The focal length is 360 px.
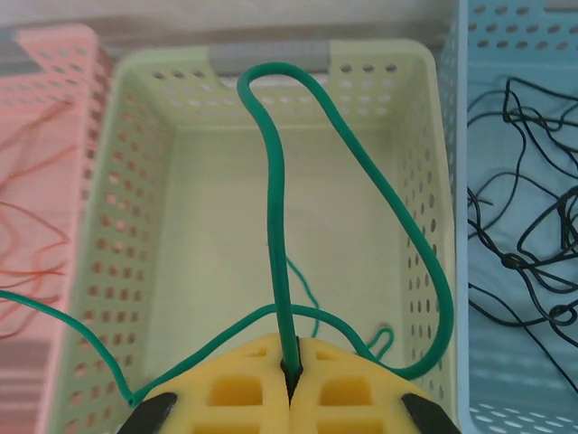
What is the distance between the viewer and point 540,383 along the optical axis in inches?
9.25

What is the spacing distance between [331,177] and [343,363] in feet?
0.734

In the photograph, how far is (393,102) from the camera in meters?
0.259

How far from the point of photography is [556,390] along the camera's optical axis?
233mm

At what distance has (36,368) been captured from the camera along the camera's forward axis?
271 millimetres

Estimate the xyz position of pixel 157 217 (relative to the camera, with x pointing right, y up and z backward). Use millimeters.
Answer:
(-105, 2, -285)

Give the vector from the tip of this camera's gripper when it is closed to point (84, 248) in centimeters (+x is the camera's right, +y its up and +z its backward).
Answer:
(-12.1, 1.9, -11.6)

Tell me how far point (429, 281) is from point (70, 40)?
29.1cm

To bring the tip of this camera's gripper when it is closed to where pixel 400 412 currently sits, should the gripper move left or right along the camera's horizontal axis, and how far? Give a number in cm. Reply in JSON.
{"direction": "right", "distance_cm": 1.8}

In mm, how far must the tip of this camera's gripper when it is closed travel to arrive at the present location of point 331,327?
173

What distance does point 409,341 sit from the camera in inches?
9.33

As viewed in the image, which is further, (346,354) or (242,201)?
(242,201)

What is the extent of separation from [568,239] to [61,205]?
40.1 cm

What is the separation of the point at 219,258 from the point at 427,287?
15.4 cm

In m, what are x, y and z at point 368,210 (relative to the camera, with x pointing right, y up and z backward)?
(0.062, 0.007, -0.278)

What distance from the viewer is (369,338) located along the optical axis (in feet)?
0.829

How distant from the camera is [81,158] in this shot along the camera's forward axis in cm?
22.2

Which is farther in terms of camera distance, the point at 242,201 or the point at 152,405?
the point at 242,201

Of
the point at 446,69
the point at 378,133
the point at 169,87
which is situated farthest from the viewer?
the point at 378,133

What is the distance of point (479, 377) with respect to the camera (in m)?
0.239

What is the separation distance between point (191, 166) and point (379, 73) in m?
0.167

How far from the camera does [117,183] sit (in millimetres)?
238

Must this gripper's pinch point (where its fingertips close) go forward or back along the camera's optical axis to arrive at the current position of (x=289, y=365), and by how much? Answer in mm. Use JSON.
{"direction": "back", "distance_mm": 20}

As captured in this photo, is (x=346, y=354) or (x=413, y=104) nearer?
(x=346, y=354)

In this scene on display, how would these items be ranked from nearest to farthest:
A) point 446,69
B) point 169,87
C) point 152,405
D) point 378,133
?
point 152,405 < point 446,69 < point 169,87 < point 378,133

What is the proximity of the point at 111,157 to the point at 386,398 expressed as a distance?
227mm

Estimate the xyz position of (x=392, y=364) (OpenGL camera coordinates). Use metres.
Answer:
(0.072, -0.101, -0.246)
